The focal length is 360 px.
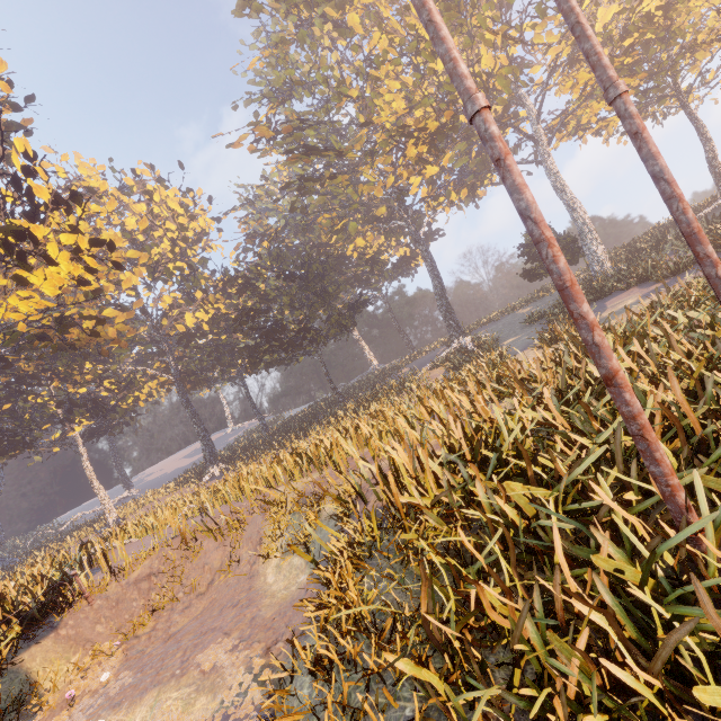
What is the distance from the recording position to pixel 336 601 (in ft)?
13.7

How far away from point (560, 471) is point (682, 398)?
138 cm

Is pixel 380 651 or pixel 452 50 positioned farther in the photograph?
pixel 380 651

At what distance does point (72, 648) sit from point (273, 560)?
486cm

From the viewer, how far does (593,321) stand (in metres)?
2.95

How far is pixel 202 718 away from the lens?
18.5ft

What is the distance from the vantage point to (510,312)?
129 feet

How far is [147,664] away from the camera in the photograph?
7.52 meters

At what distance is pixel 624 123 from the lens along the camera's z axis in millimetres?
3973

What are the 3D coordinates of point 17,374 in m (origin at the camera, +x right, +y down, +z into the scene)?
(-33.90, 1.39, 35.62)

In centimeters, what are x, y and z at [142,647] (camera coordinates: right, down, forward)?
(-514, 675, 849)

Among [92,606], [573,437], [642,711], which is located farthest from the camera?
[92,606]

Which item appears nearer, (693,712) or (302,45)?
(693,712)

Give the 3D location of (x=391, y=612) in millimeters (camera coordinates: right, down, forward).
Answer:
(327, 2659, 3807)

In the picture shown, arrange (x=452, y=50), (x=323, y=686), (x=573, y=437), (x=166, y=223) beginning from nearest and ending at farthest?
(x=452, y=50), (x=323, y=686), (x=573, y=437), (x=166, y=223)

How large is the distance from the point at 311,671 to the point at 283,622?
3.83 metres

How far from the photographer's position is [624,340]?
7.12m

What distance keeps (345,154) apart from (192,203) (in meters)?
23.0

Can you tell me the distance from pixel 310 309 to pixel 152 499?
97.6 ft

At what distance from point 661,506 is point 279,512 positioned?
9108 millimetres

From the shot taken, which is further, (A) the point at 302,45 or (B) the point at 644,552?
(A) the point at 302,45

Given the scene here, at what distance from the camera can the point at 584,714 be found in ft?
7.75

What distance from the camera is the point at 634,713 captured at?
2326 mm
